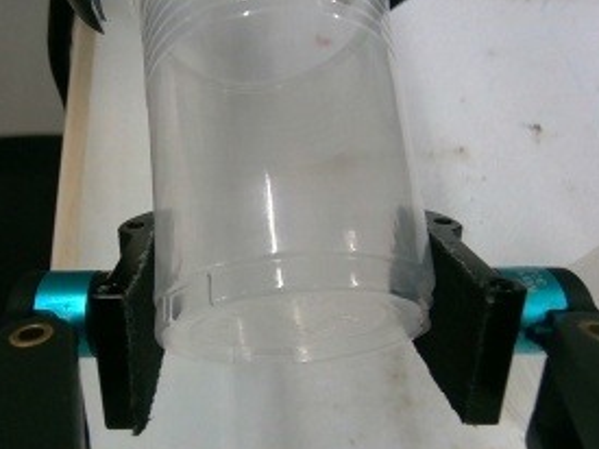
1. Judging from the image, how far is the point at (164, 118) from the cup at (275, 181)?
Just about 2.7 centimetres.
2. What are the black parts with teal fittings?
They are the jaws of a gripper.
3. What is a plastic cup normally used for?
Holding drinks
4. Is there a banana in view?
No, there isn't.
5. Checking: how far is the point at (29, 205) from my camera right now?
Roughly 36.8 centimetres from the viewpoint.
6. Next: the cup at (275, 181) or the point at (101, 232), which is closer to the camera?
The cup at (275, 181) is the nearer one.
